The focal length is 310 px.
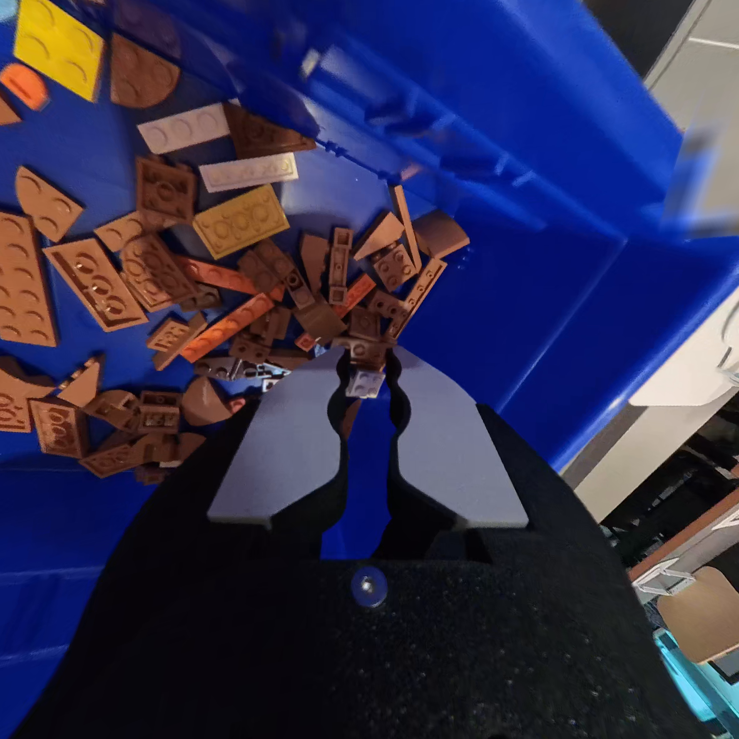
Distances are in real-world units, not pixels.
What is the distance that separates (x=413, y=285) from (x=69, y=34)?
130 millimetres

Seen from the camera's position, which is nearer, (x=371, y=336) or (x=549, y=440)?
(x=549, y=440)

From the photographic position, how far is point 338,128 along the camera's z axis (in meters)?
0.089

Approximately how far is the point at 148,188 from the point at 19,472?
15.2 cm

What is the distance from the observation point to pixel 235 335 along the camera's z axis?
5.50 inches

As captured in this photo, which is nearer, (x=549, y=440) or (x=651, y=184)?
(x=651, y=184)

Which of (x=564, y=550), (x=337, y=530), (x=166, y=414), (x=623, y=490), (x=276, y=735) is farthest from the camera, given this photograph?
(x=623, y=490)

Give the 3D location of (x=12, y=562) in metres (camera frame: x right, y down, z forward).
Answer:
(-0.145, 0.078, 0.126)

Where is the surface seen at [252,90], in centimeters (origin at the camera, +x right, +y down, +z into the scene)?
(-3.3, -7.8, 8.7)

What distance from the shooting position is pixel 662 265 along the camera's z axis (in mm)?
78

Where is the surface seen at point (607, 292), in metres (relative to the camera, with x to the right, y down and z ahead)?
(0.067, -0.022, 0.088)

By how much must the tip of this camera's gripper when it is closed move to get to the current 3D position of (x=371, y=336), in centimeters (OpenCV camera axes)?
(0.1, -0.8, 1.0)

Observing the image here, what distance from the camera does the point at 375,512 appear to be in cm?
16.5

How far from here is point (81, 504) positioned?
0.492 feet

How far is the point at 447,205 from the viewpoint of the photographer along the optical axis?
124mm

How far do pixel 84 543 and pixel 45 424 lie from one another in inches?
2.22

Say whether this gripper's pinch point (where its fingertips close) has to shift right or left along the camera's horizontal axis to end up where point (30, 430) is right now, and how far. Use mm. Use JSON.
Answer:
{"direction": "left", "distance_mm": 149}

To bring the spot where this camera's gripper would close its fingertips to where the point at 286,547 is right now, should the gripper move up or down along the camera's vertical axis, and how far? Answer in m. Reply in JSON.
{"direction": "down", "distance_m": 0.041}

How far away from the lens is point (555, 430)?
9.6cm

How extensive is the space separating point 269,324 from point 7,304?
3.48 inches

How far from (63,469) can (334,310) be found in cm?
16.0

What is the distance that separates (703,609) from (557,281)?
6.481 feet

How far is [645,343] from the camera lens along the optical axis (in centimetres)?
7.9

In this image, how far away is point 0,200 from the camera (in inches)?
3.87

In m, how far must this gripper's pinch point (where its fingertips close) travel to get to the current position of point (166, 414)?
0.104

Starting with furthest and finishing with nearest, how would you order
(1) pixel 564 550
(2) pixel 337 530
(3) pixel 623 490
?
(3) pixel 623 490 > (2) pixel 337 530 > (1) pixel 564 550

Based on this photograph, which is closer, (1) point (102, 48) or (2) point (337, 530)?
(1) point (102, 48)
